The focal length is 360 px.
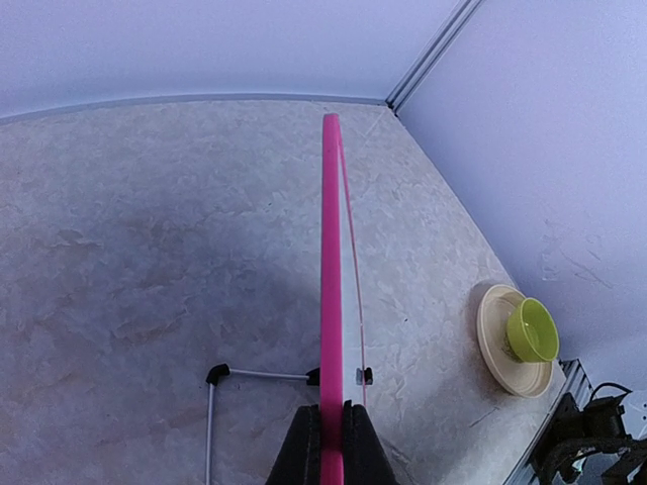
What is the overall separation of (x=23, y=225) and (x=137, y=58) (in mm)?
282

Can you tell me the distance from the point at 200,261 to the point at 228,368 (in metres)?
0.118

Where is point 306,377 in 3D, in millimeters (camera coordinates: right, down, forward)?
(-18, 137, 347)

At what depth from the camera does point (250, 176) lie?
0.463 metres

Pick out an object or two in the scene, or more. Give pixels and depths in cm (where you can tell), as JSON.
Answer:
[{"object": "whiteboard", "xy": [331, 253], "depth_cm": 11.4}, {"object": "green cup", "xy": [532, 330]}, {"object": "yellow plate", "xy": [500, 354], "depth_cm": 49.2}]

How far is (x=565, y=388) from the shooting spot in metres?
0.542

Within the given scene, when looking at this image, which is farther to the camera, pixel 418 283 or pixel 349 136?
pixel 349 136

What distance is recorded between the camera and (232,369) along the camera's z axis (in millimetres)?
319

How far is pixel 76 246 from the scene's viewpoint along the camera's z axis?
30.3 centimetres

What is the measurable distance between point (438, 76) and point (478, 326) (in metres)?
0.563

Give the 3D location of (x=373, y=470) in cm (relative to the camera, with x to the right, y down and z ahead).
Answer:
(1.0, 4.6, 6.2)

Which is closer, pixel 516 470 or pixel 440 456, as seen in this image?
pixel 440 456

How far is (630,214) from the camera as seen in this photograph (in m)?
0.484

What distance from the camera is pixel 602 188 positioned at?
0.519 metres

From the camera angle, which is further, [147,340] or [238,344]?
[238,344]

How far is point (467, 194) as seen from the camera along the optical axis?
753 mm

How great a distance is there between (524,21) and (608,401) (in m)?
0.701

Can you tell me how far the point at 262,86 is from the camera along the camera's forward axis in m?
0.592
